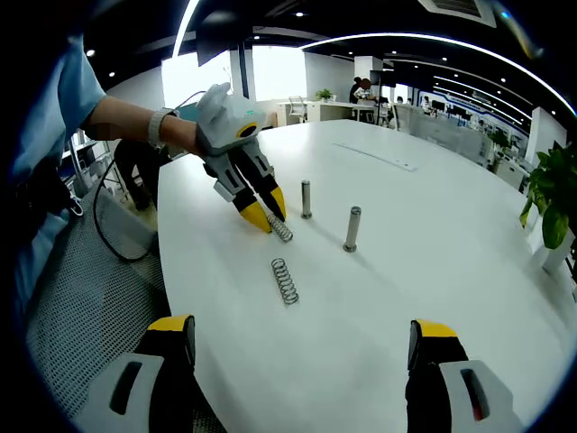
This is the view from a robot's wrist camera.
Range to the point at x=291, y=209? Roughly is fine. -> 31 centimeters
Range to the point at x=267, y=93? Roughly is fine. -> 375 centimeters
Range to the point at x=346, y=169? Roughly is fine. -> 42 centimeters
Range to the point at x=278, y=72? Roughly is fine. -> 348 centimeters
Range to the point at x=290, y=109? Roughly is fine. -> 384 centimeters
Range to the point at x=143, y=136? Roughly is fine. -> 20 centimeters
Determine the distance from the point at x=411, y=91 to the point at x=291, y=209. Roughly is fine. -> 541 centimeters
